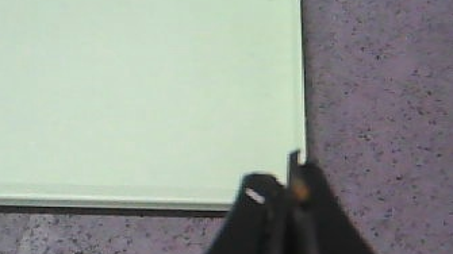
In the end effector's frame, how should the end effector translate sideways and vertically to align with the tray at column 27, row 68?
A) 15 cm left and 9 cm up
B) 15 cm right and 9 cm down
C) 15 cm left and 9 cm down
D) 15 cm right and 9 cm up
C
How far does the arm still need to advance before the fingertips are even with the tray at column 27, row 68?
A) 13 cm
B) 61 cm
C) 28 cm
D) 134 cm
C
